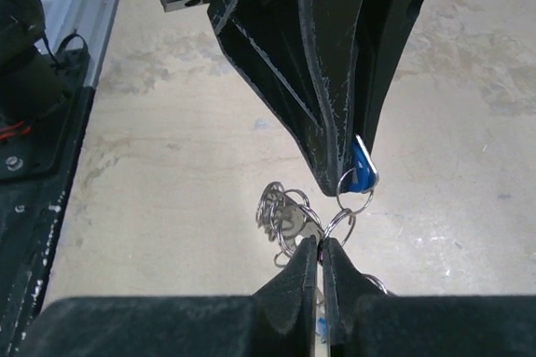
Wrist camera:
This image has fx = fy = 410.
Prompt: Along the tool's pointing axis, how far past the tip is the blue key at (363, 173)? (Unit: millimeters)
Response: 19 mm in the pointing direction.

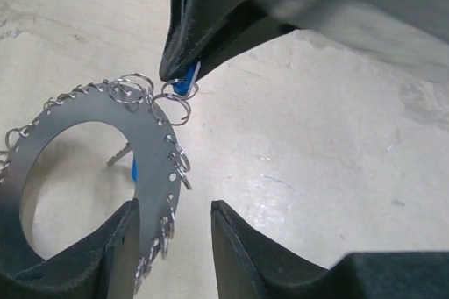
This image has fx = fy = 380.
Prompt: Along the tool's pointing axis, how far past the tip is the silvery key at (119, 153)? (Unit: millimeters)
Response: 101 mm in the pointing direction.

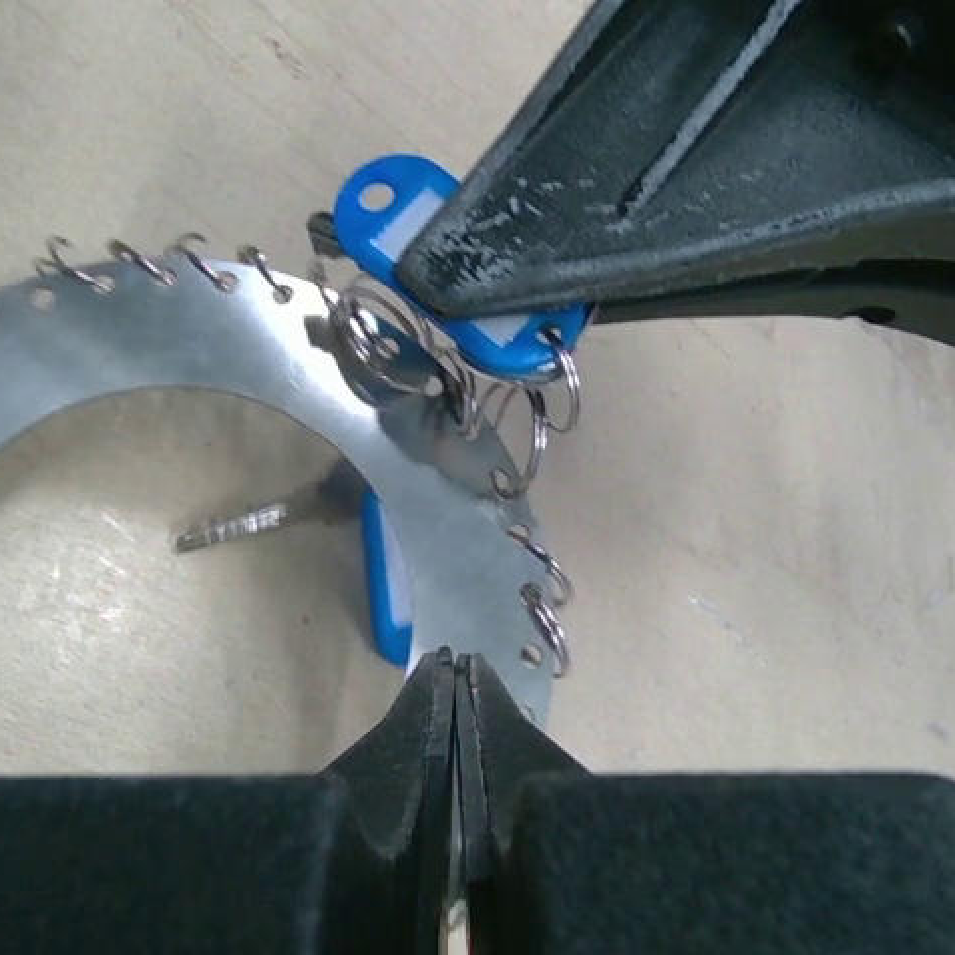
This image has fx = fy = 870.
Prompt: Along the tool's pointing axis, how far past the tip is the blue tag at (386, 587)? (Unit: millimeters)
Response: 34 mm in the pointing direction.

